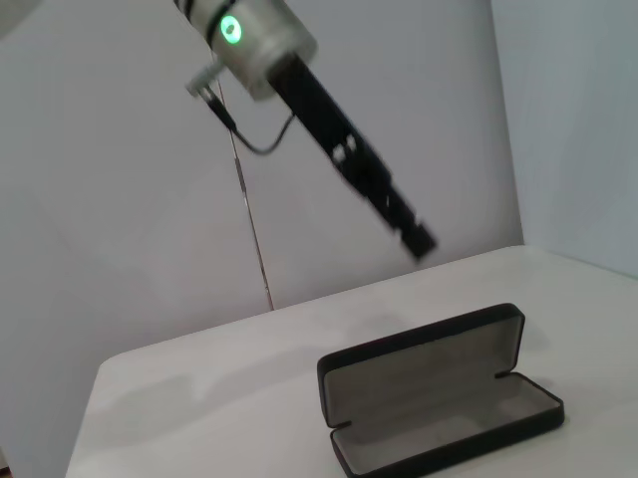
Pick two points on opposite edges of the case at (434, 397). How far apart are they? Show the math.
Actual size ≈ 17.4 cm
Edge pixels: (330, 428), (517, 373)
Apparent size = √((517 − 330)² + (428 − 373)²) = 195 px
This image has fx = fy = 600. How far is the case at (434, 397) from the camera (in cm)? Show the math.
Distance = focal length × actual size ÷ apparent size = 600 × 17.4 ÷ 195 = 53.5 cm
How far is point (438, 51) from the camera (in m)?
0.843
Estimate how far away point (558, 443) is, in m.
0.447
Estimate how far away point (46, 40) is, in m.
0.734
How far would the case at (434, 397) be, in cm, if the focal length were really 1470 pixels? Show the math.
Distance = focal length × actual size ÷ apparent size = 1470 × 17.4 ÷ 195 = 131.2 cm
